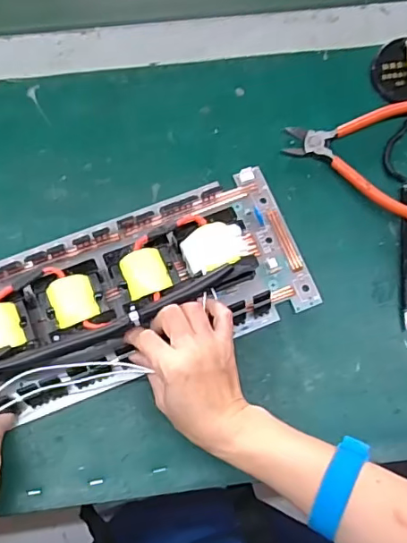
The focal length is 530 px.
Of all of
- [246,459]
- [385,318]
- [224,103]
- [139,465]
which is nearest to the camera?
[246,459]

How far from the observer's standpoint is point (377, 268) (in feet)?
1.579

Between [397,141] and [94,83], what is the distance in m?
0.292

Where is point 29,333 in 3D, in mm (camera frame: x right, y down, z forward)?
(-137, 49, 410)

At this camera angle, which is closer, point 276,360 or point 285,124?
point 276,360

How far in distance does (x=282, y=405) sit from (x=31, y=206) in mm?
283

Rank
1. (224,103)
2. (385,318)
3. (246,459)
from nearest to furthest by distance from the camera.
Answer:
(246,459) → (385,318) → (224,103)

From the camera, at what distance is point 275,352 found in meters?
0.451

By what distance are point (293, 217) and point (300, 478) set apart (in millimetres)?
232

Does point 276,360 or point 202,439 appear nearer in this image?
point 202,439

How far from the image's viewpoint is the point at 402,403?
1.458ft

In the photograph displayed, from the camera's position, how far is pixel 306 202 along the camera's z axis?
492 millimetres

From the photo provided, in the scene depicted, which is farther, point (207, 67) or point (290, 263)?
point (207, 67)

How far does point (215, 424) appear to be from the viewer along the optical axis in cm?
37.4

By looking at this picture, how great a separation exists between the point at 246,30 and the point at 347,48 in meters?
0.101

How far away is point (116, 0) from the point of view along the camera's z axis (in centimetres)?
56.3

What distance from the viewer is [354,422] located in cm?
44.5

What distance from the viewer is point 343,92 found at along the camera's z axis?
1.727ft

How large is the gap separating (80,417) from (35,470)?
0.054 m

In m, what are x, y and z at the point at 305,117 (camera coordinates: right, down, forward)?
(0.097, -0.145, 0.515)

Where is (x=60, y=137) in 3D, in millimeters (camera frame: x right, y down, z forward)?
(-132, -123, 495)

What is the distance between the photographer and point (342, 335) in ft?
1.510

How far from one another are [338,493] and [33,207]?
0.345m
